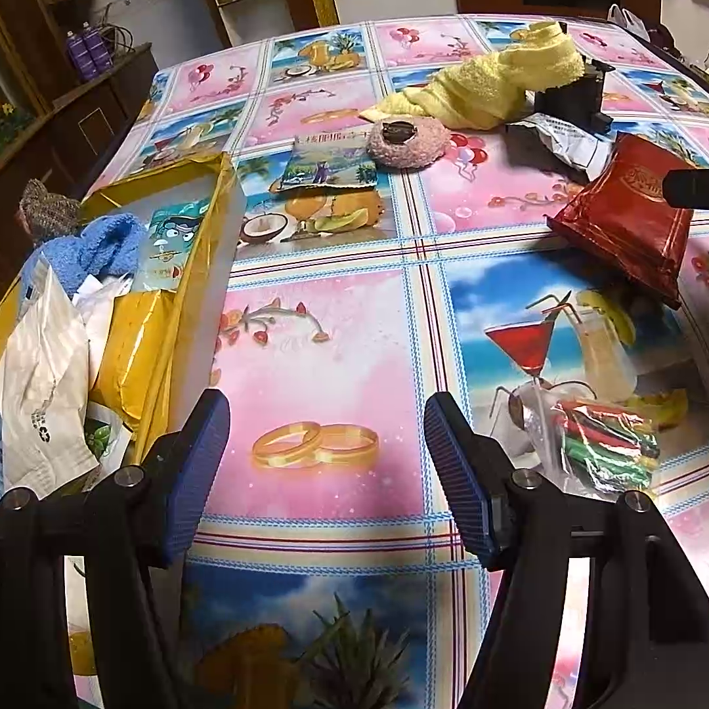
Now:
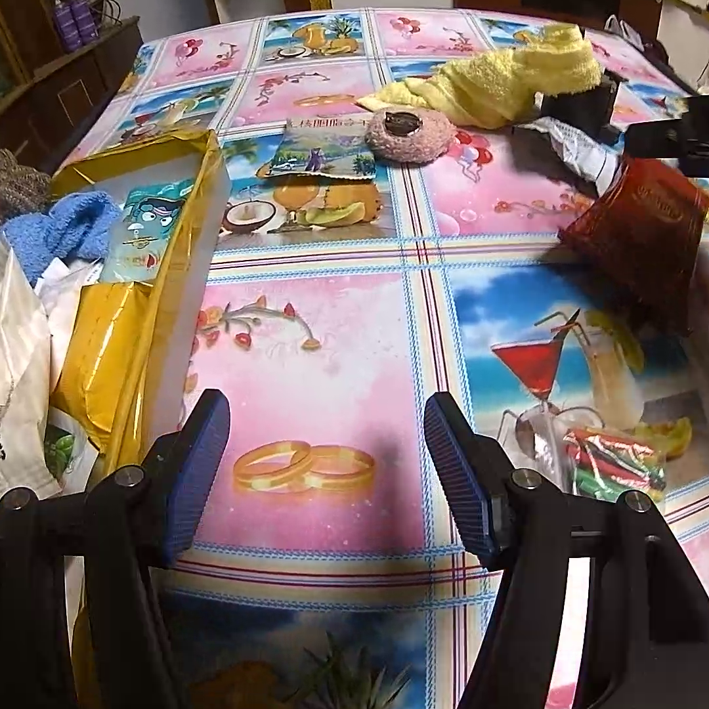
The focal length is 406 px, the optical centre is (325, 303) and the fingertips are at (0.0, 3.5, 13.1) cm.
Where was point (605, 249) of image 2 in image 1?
[595, 233]
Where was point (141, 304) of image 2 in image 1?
[167, 309]
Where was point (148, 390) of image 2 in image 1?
[174, 385]
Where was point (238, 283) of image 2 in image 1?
[255, 288]
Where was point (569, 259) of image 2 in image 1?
[560, 245]
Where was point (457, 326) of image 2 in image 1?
[452, 314]
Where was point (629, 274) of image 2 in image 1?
[619, 255]
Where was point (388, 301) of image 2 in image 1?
[390, 295]
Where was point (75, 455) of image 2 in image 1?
[112, 440]
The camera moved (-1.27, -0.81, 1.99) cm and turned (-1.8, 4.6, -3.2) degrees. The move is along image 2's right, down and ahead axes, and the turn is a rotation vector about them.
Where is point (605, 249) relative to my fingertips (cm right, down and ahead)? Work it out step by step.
Match in image 1: (595, 233)
Lens distortion: too large to triangulate
Estimated depth ≈ 16.5 cm
Right of the camera ≈ 13.9 cm
Down from the camera ≈ -2.7 cm
From the fingertips = (right, down, depth) − fingertips = (13.9, -2.7, 16.5) − (0.0, 3.5, 13.1) = (13.9, -6.2, 3.4) cm
Would closing now pinch that exact spot? no
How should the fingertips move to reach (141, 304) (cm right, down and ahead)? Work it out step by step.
Match in image 1: (167, 309)
Lens distortion: small
Corrected for the turn = (167, 309) rotated by (1.8, -4.6, 3.2) degrees = (128, 286)
Parallax in y = 286 − 304 = -18 px
Pixels from centre = 286 − 303 = -17 px
Depth = (focal length × move down − pixels from centre × move ahead) / parallax = (406 × (-0.81) − (-17) × 1.99) / (-18) = (-328.86 − (-33.83)) / (-18) = -295.03 / (-18) = 16.4 cm
Right of the camera ≈ -8.0 cm
Down from the camera ≈ 0.0 cm
From the fingertips = (right, down, depth) − fingertips = (-8.0, 0.0, 16.4) − (0.0, 3.5, 13.1) = (-8.0, -3.5, 3.3) cm
Would closing now pinch that exact spot? no
